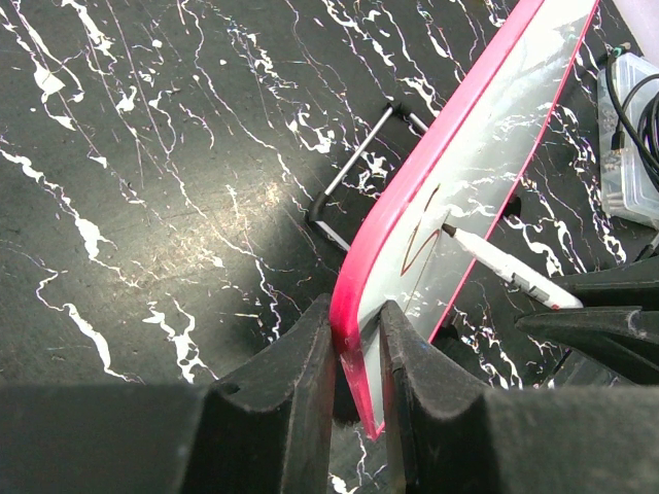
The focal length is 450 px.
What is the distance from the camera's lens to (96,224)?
311 mm

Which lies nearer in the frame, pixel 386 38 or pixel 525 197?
pixel 386 38

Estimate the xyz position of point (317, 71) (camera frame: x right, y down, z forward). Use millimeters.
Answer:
(-10, -155, 397)

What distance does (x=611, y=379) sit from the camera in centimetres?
47.1

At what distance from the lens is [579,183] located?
0.51 meters

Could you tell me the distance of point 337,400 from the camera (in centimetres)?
35.3

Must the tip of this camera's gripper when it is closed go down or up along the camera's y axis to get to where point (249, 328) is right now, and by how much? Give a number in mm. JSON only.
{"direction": "down", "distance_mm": 42}

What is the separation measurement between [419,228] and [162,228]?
0.785 feet

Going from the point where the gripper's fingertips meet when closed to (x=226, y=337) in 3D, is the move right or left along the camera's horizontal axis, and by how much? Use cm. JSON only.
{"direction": "left", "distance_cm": 8.4}

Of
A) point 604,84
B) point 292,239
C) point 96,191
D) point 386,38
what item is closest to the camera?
point 96,191

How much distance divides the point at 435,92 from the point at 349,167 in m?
0.14

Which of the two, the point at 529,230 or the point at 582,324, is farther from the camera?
the point at 529,230

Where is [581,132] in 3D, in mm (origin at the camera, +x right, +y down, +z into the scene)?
(309, -141, 523)

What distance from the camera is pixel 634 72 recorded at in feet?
1.69

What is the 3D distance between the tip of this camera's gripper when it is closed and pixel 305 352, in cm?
5.6

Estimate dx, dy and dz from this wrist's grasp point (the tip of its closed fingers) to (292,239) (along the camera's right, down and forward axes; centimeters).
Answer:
(-3.8, -2.5, 21.2)

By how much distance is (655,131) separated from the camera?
481 millimetres

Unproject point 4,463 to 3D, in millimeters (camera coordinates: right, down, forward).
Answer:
(-22, 15, 32)

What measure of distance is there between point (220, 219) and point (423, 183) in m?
0.25

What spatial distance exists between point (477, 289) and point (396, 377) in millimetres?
364

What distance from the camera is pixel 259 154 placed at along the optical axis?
0.36 meters

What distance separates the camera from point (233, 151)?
13.98 inches

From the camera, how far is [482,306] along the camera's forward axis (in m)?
0.42

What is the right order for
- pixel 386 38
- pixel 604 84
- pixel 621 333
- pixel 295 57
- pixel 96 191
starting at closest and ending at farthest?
pixel 621 333 < pixel 96 191 < pixel 295 57 < pixel 386 38 < pixel 604 84

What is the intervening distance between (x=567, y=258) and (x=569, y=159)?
0.12 metres

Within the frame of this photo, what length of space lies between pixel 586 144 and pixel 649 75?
0.344ft

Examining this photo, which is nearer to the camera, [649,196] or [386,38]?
[386,38]
